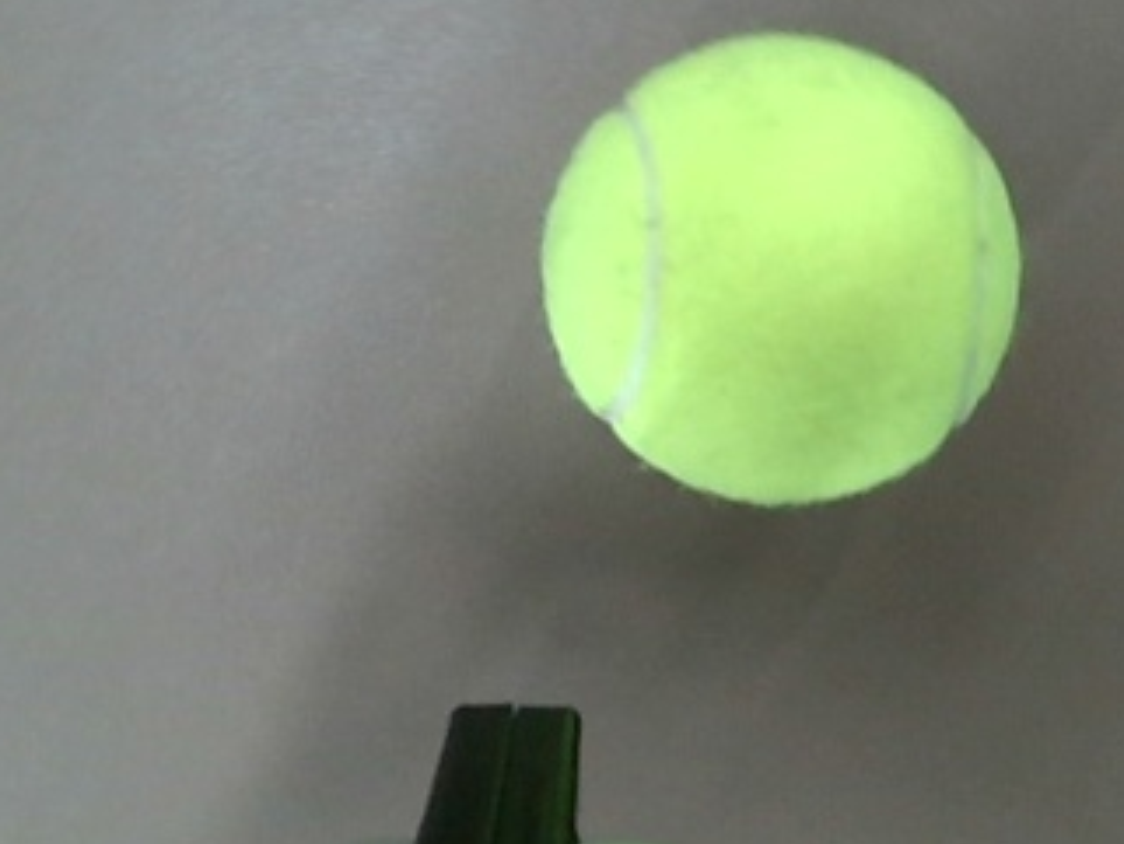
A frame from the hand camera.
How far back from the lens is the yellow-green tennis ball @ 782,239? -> Approximately 15.5 centimetres.
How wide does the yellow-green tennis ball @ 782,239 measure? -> I'd put it at 5.7 centimetres.
